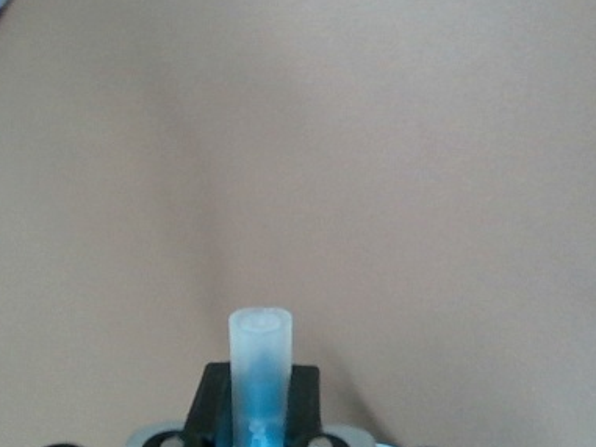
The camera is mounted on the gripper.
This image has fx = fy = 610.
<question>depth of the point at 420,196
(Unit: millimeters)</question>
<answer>338 mm.</answer>
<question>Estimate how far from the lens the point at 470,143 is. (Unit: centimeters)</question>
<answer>32.9 cm.</answer>
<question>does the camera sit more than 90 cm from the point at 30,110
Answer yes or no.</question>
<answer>No.</answer>
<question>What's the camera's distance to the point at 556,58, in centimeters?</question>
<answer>31.6 cm.</answer>
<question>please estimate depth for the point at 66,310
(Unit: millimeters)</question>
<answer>391 mm.</answer>
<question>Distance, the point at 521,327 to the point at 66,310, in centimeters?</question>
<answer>27.6 cm.</answer>
